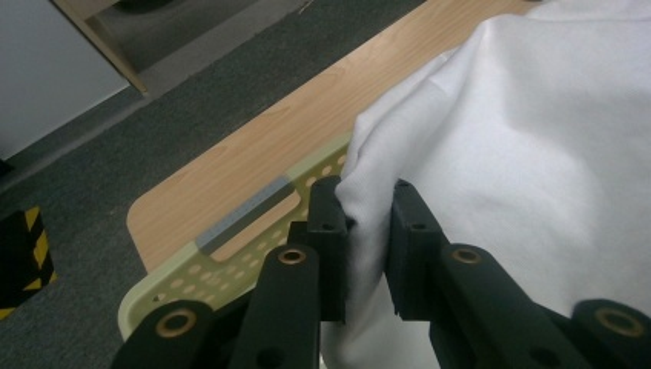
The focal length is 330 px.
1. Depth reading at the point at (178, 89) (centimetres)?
131.9
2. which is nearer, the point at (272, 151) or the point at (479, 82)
point at (479, 82)
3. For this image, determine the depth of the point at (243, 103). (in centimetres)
122.6
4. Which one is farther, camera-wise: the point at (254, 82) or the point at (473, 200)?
point at (254, 82)
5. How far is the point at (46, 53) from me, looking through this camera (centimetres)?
107.3
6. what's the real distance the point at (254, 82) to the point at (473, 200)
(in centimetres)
127.0
